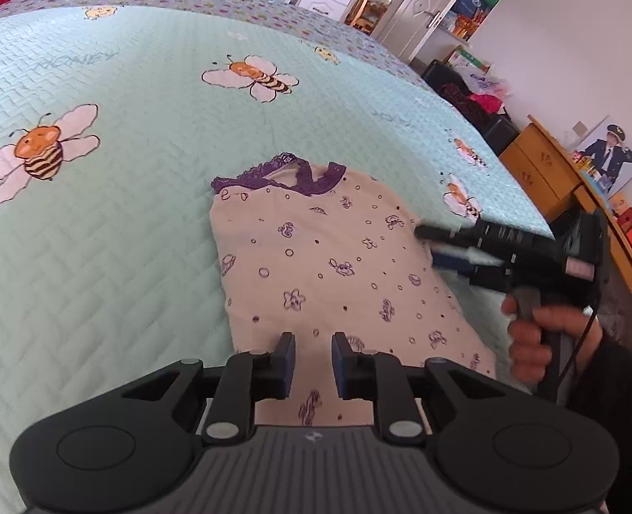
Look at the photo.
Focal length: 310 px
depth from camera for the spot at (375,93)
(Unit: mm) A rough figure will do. 618 millimeters
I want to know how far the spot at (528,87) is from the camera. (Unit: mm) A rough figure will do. 1525 millimeters
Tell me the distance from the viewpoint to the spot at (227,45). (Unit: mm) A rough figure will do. 453 millimeters
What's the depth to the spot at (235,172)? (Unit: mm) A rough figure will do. 260 millimeters
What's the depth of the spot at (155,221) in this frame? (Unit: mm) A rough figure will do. 196 millimeters
